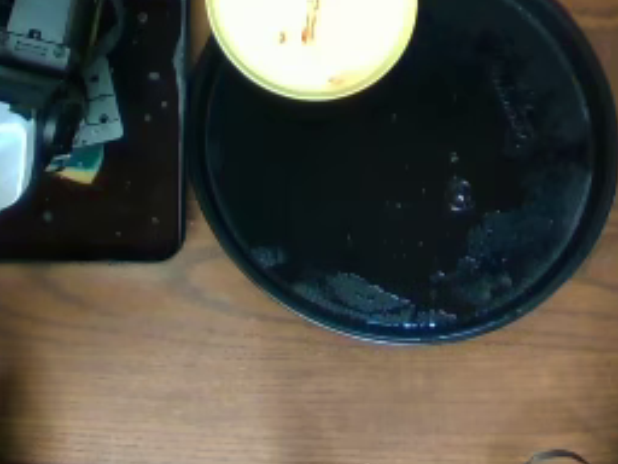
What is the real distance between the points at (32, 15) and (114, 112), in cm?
14.6
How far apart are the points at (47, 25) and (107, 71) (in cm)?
13.0
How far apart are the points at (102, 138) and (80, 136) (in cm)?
1.6
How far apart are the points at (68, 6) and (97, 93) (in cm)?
13.8
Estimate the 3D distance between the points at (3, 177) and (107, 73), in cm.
22.9
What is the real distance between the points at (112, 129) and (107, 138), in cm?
0.8
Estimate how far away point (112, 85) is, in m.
0.820
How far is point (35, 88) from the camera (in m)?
0.643
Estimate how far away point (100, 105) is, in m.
0.820
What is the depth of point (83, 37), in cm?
72.2
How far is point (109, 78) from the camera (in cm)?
82.0
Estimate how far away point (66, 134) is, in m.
0.675
